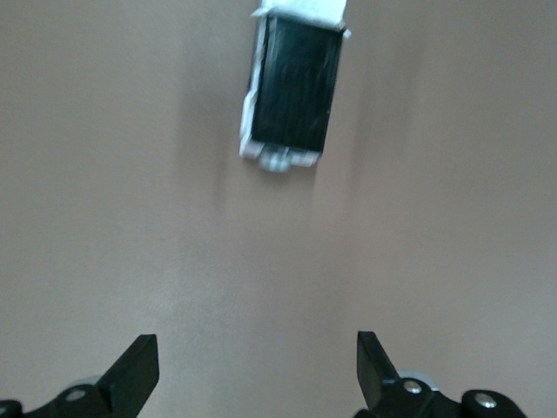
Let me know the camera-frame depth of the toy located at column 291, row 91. roughly 19.4 centimeters
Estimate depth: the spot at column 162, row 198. roughly 23.1 centimeters
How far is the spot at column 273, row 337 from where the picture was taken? roughly 26.4 centimeters
